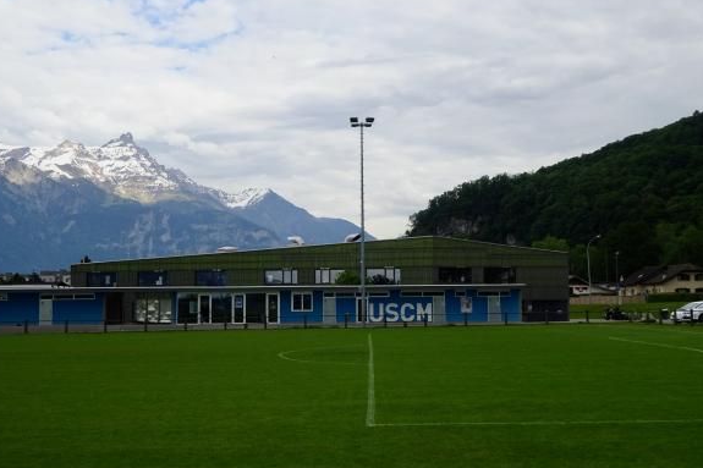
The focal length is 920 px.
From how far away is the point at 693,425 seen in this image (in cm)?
1284

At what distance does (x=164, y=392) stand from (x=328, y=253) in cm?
5920

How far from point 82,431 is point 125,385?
267 inches

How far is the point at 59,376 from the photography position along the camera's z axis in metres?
22.4

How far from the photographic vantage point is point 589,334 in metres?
44.3

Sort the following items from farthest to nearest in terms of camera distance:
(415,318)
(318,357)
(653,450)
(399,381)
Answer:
1. (415,318)
2. (318,357)
3. (399,381)
4. (653,450)

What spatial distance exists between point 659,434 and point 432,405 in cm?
428

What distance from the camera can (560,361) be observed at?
83.2ft

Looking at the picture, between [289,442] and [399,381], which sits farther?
[399,381]

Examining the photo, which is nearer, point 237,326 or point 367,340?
point 367,340

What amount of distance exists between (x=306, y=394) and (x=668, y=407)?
6.55 meters

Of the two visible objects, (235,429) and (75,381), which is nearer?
(235,429)

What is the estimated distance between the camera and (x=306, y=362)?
26515mm

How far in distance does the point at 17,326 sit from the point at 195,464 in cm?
5980

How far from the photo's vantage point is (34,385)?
2014cm

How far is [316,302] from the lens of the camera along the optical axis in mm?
71061

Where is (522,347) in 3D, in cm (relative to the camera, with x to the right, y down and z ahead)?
(613, 407, 3298)

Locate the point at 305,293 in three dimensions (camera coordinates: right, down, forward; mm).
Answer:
(-3598, 4641, 71246)

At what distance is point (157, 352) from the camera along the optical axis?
3311 cm

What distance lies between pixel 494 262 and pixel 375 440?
216ft

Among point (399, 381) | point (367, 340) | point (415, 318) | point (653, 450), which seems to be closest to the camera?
point (653, 450)

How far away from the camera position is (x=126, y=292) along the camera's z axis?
237 feet

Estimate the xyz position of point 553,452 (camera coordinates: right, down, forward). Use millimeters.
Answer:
(2417, 2622, 11030)
